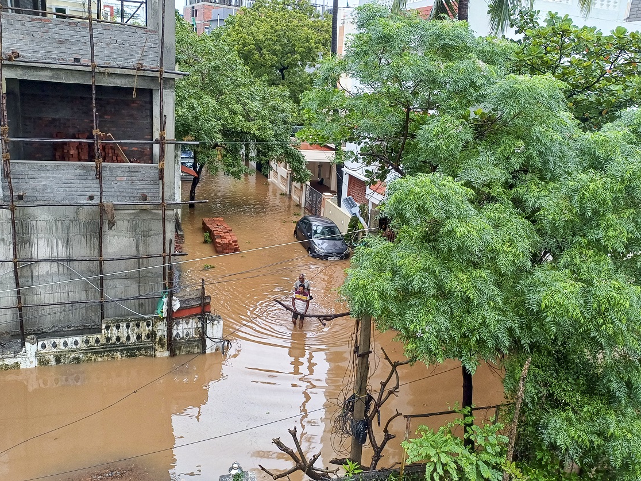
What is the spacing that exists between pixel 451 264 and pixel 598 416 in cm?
244

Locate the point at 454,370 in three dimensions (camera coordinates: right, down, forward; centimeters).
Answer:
(310, 301, 1303)

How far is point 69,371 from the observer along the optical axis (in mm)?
11752

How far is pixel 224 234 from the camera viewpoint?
19831 millimetres

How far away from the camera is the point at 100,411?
10.6m

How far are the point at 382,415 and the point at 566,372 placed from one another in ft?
16.5

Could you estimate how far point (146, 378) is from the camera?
11.8m

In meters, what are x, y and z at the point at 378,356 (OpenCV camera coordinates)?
(1.38, 2.75, 13.43)

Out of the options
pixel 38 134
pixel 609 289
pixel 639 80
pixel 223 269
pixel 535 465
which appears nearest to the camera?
pixel 609 289

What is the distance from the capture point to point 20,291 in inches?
465

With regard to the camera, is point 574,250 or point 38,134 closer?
point 574,250

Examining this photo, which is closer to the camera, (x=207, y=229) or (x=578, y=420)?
(x=578, y=420)

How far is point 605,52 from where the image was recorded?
1123cm

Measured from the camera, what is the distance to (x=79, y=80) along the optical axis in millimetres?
11290

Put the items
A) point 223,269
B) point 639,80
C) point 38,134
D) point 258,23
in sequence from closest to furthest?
1. point 639,80
2. point 38,134
3. point 223,269
4. point 258,23

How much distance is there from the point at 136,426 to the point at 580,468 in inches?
290

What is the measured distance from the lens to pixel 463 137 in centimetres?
794

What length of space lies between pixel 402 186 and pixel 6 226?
28.4 ft

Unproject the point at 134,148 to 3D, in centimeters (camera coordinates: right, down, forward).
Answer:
(-512, -253, 1567)

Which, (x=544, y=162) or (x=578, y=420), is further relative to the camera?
(x=544, y=162)

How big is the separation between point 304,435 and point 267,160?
1361 cm

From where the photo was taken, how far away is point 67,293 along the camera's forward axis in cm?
1224

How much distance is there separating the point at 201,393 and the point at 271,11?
25.5m
